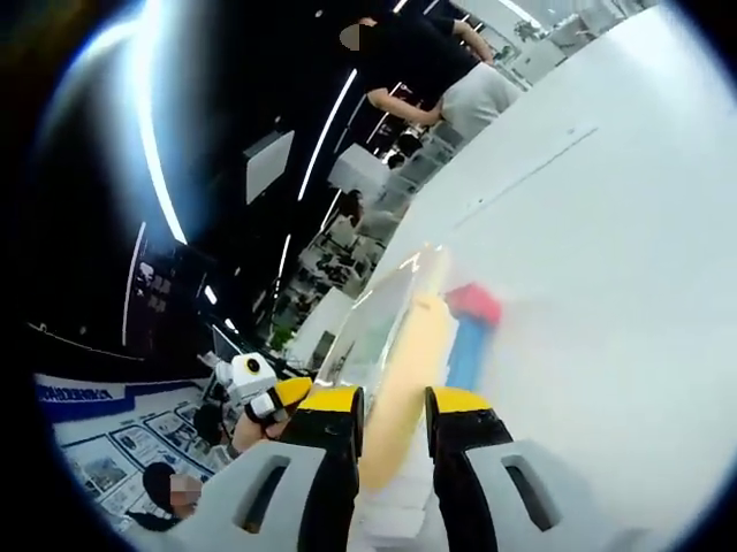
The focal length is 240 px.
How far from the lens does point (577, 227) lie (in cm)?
17.2

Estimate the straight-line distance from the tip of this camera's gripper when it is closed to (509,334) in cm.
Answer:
10.7

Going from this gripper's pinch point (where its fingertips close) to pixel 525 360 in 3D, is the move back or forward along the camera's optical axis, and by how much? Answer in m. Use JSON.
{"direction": "forward", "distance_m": 0.028}

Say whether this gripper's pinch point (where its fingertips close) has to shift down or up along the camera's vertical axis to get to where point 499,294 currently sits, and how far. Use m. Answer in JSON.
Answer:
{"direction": "up", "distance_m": 0.039}

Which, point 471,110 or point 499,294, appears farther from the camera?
point 471,110

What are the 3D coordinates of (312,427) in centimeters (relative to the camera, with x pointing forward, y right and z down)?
(7.1, -2.8, 5.3)

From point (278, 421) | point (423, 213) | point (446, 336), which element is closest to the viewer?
point (446, 336)

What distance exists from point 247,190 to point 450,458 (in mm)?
3898

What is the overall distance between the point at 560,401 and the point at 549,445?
0.094ft

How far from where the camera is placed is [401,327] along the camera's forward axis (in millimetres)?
135

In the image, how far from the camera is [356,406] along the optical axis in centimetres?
8.8

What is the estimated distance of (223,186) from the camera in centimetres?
266.9

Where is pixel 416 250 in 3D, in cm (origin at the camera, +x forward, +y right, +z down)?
(57.4, 5.8, -6.9)

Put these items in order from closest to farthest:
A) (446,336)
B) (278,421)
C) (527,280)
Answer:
(446,336) → (527,280) → (278,421)

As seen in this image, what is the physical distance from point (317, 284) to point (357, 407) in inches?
209.85

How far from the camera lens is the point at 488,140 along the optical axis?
57.7 centimetres

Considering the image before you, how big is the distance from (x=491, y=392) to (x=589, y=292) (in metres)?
0.107

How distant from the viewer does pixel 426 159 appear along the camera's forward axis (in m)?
2.353

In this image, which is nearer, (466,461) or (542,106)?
(466,461)

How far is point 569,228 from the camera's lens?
0.181 m

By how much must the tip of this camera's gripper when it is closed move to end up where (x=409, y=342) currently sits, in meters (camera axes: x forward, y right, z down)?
(0.001, -0.002, -0.021)

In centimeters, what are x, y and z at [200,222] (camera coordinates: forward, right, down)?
(261.0, -272.9, -80.8)

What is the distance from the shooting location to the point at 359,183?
4989 mm

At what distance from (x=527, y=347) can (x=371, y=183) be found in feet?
17.152

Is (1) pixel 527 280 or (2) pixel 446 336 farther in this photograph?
(1) pixel 527 280

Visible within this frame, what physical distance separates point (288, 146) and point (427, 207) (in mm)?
3519

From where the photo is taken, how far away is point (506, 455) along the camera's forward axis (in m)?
0.052
